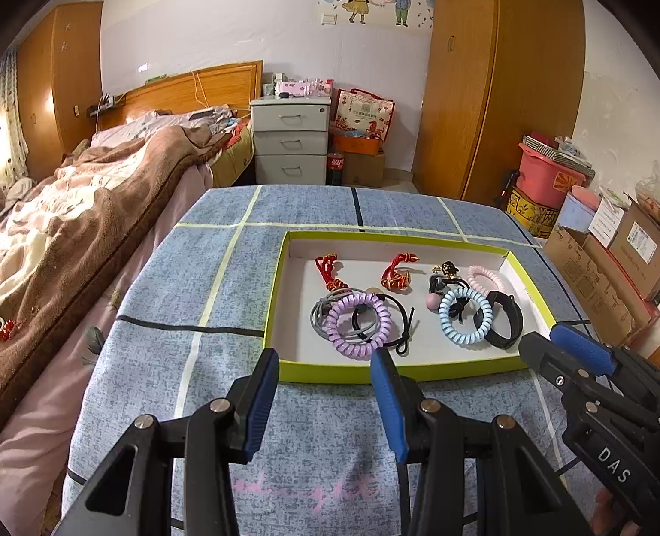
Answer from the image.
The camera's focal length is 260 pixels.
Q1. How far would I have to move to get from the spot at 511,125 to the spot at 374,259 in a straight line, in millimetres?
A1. Estimated: 1050 millimetres.

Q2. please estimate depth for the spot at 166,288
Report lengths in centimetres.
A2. It's about 23.5 centimetres away.

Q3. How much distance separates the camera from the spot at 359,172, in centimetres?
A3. Roughly 158.2 centimetres.

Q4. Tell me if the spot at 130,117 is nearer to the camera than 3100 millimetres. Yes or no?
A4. Yes

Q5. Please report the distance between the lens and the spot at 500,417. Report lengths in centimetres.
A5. The spot at 500,417 sits about 6.3 centimetres away.

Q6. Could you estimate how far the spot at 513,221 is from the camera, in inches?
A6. Somewhere near 16.2 inches.

